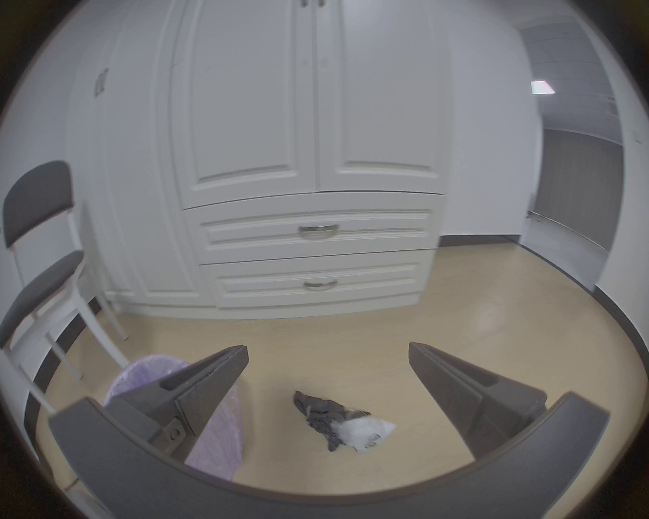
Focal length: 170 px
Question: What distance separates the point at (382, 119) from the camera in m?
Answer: 0.354 meters

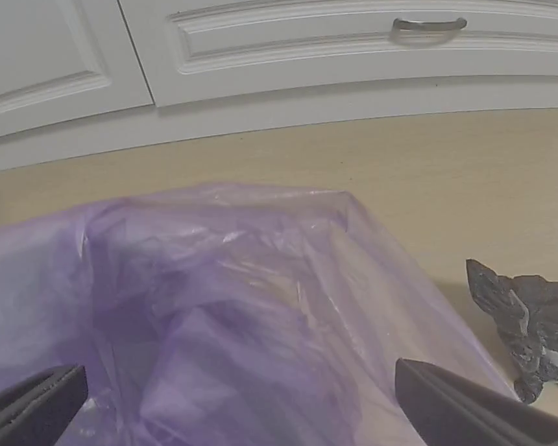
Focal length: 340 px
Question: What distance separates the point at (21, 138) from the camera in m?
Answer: 0.471 meters

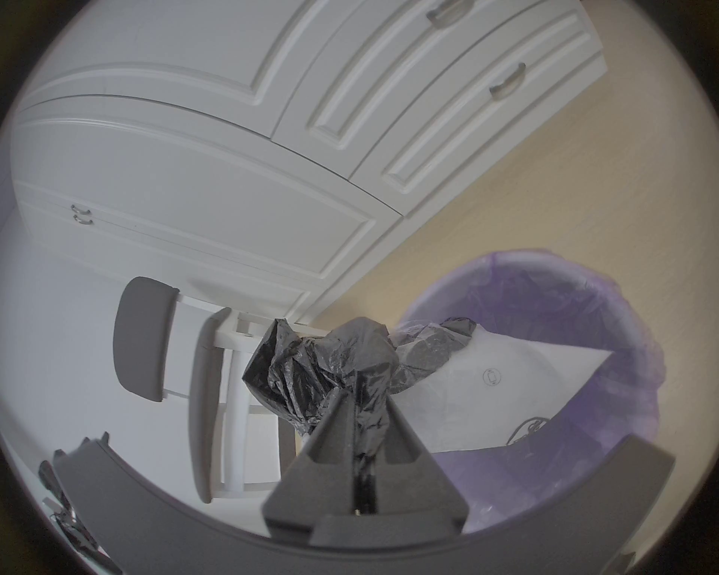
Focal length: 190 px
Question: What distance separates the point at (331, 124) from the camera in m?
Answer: 0.289 meters

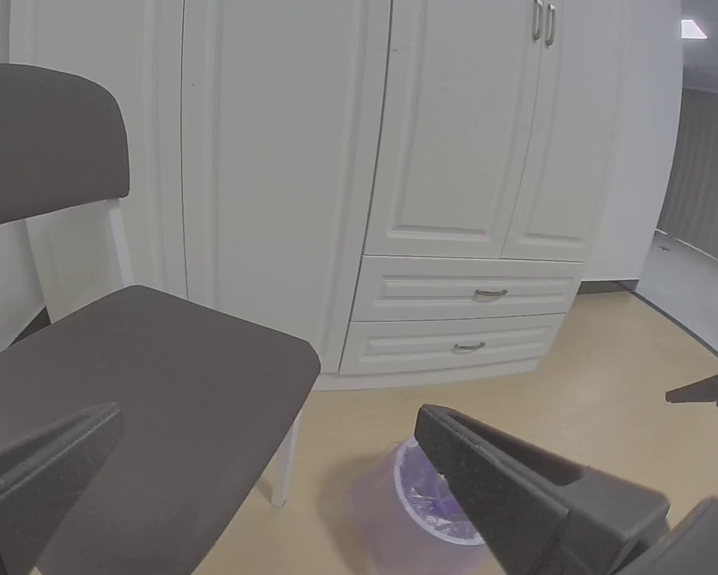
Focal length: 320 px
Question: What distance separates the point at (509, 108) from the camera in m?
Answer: 0.681 meters

